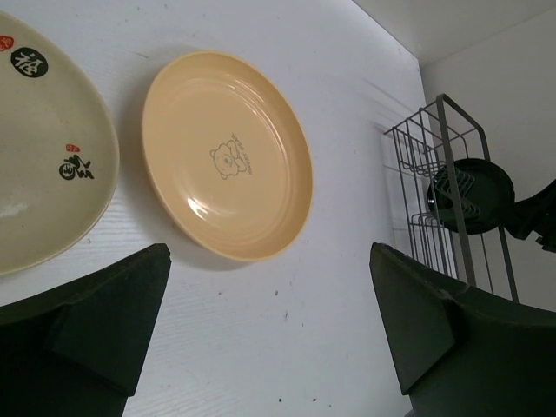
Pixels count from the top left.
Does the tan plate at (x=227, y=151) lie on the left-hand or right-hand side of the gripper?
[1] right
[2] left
2
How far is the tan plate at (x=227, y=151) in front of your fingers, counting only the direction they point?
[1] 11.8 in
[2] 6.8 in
2
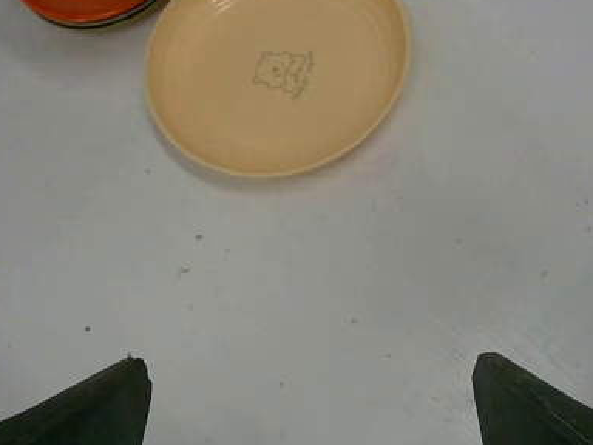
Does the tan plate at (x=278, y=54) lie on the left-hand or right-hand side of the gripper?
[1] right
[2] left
2
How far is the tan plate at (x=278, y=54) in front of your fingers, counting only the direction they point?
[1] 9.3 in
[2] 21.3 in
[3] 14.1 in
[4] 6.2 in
3
